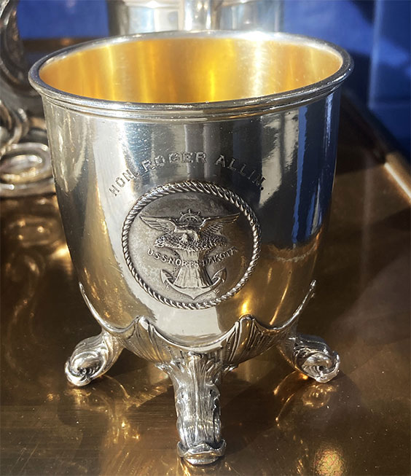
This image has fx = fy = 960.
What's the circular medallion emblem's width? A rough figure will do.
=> About 32 mm.
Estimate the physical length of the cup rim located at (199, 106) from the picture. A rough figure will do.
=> About 72 mm.
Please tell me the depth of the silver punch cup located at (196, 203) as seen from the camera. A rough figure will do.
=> About 223 mm.
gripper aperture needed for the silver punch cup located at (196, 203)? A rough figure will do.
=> About 67 mm.
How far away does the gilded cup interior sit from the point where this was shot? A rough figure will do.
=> About 298 mm.
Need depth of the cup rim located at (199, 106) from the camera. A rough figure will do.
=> About 211 mm.
